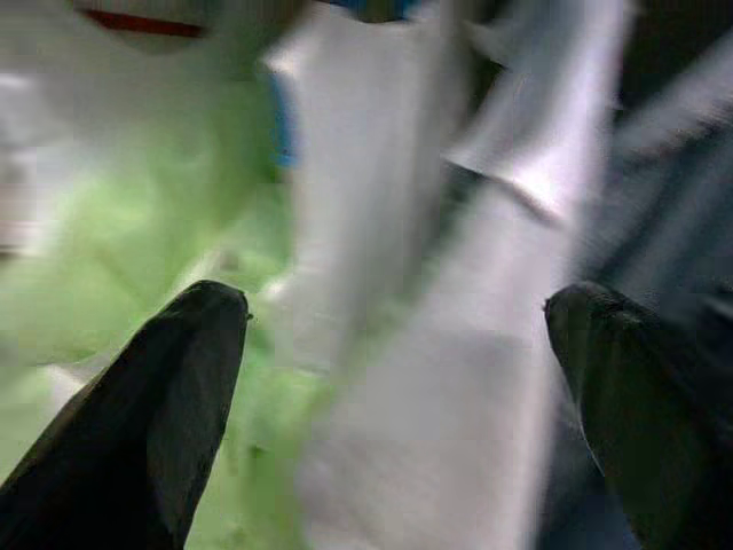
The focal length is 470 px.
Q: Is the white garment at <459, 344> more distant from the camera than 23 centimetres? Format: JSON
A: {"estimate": false}
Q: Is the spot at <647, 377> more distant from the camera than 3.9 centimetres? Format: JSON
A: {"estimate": true}
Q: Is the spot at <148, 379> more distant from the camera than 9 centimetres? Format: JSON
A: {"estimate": false}
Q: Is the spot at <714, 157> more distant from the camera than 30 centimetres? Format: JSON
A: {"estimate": false}
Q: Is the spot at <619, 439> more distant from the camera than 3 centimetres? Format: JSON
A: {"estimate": true}
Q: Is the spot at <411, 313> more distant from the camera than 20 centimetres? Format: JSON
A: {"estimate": false}
